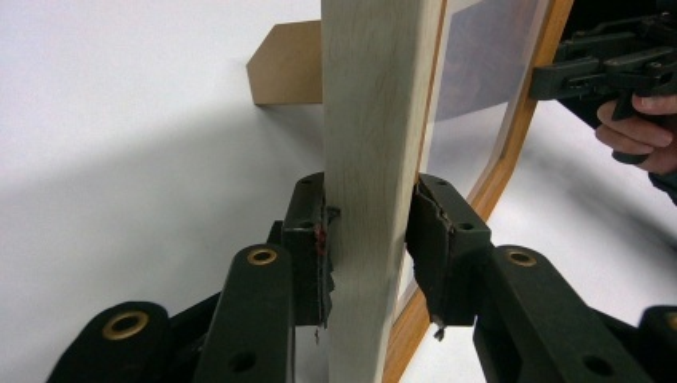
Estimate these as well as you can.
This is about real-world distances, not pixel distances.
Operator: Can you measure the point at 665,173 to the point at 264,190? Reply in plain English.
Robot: They're about 34.0 cm apart.
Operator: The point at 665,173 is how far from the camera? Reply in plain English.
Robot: Somewhere near 29.8 cm.
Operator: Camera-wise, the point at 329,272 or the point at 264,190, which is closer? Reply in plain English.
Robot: The point at 329,272.
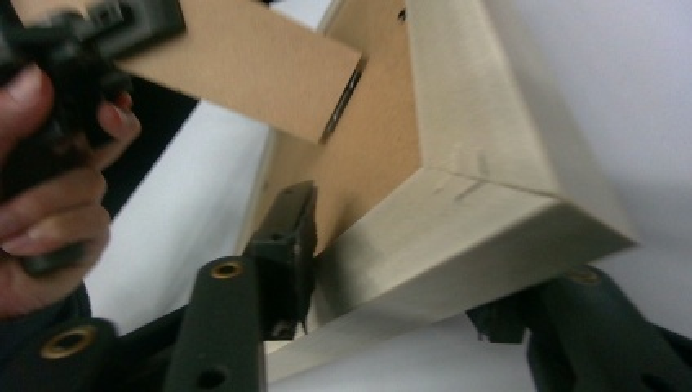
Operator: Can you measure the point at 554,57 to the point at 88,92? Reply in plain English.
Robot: They're about 24.7 cm apart.
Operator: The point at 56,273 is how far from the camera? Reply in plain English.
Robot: Somewhere near 19.7 cm.
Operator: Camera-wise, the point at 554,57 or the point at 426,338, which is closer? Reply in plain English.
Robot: The point at 426,338.
